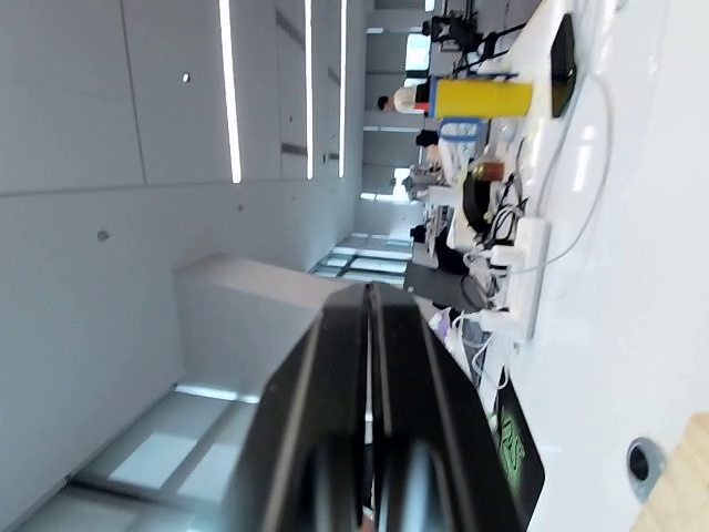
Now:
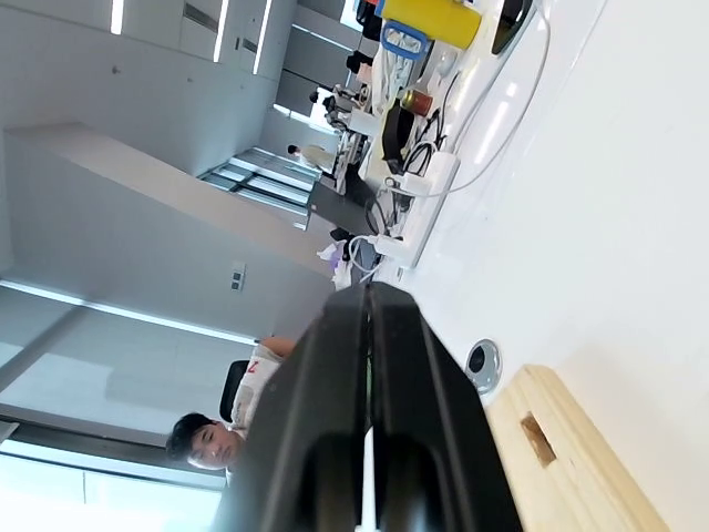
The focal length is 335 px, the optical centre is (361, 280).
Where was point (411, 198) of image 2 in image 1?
[507, 267]
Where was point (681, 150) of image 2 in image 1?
out of view
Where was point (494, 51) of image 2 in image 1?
[555, 114]
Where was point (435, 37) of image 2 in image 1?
[491, 116]
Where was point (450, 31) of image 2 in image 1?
[504, 107]
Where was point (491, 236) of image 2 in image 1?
[606, 307]
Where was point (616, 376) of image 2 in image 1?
out of view
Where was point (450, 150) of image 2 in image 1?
[536, 214]
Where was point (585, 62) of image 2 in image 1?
[656, 118]
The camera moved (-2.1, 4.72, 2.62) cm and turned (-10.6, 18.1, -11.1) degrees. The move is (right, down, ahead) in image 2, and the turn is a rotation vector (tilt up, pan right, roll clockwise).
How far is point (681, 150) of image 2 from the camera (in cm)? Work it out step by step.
Same point in image 1: out of view, so can't triangulate
Depth by eye ≈ 20.9 cm
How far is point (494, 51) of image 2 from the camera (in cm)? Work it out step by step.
Same point in image 1: (555, 114)
Lens distortion: small
Without the rotation = (555, 114) rotated by (10.6, -18.1, 11.1) degrees = (476, 90)
Shift in y = 90 − 51 = 39 px
Pixels from centre = 90 − 280 = -190 px
Depth = (focal length × move down − pixels from centre × move ahead) ÷ shift = (335 × 4.72 − (-190) × 2.62) ÷ 39 = (1581.2 − (-497.8)) ÷ 39 = 2079 ÷ 39 = 53.3 cm
